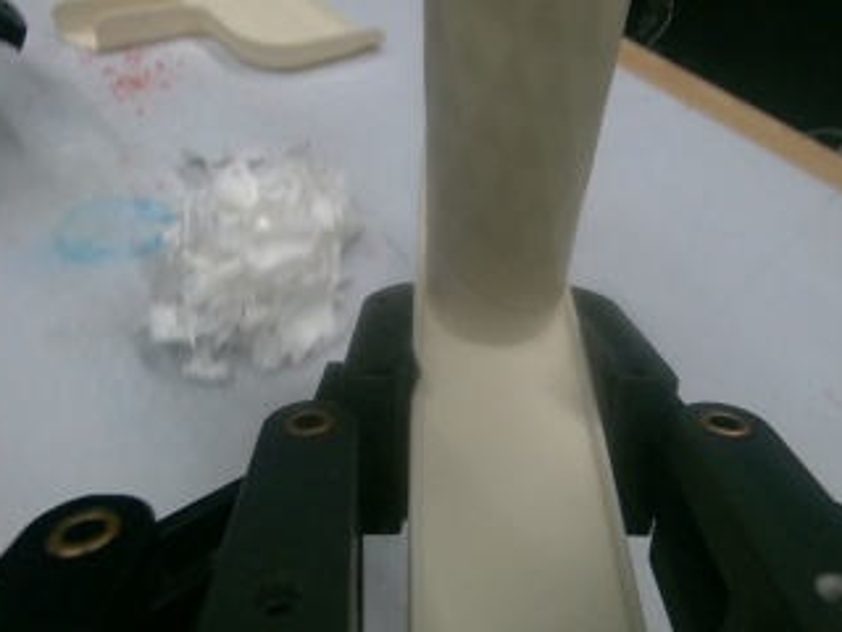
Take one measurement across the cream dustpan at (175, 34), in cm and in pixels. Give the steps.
Real size ≈ 20.3 cm
Edges: (61, 34), (380, 34)
Size in the image = 380 - 61 = 319 px
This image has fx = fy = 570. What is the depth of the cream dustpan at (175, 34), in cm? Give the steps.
Distance from the camera = focal length × real size / size in the image = 570 × 20.3 / 319 = 36.3 cm
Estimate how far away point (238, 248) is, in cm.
22.5
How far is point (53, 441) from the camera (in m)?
0.200
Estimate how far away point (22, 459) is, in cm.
19.4
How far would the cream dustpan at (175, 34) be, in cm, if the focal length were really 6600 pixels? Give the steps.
Distance from the camera = focal length × real size / size in the image = 6600 × 20.3 / 319 = 420.0 cm
